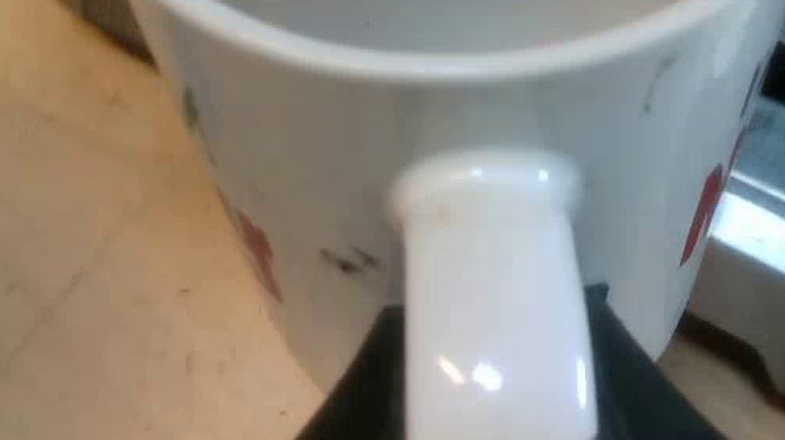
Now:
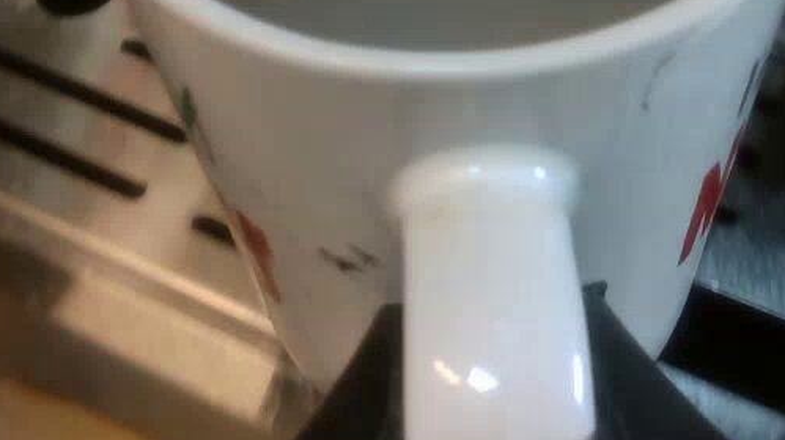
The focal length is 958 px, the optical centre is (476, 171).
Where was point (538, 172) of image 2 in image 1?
moved
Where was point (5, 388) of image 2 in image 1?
hidden
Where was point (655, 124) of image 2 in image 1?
moved
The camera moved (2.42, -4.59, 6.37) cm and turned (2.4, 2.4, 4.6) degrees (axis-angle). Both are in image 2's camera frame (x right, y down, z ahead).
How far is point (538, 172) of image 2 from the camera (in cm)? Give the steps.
Same point in image 1: it moved, so can't triangulate
Estimated depth ≈ 9.8 cm
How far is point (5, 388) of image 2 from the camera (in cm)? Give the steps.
Same point in image 1: hidden, so can't triangulate
Estimated depth ≈ 18.0 cm
